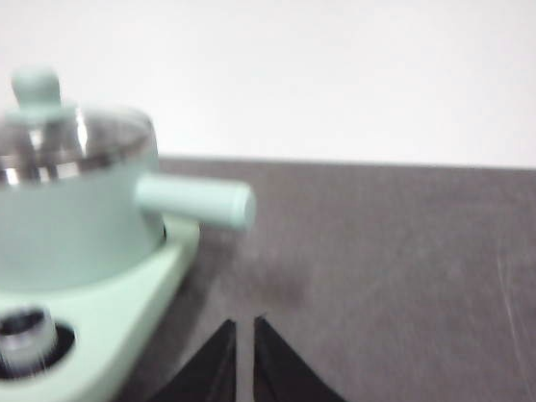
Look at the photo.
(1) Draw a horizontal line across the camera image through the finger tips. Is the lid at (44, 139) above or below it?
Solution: above
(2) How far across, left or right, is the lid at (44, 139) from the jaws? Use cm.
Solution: 13.8 centimetres to the left
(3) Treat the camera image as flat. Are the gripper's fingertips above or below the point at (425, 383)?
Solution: above
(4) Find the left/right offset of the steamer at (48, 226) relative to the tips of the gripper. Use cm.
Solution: 12.5 centimetres to the left
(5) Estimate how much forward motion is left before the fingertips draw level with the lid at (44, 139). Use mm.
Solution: 200 millimetres
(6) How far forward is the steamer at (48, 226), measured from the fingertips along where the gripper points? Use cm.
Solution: 15.5 centimetres
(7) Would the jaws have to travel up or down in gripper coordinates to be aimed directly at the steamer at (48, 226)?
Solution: down
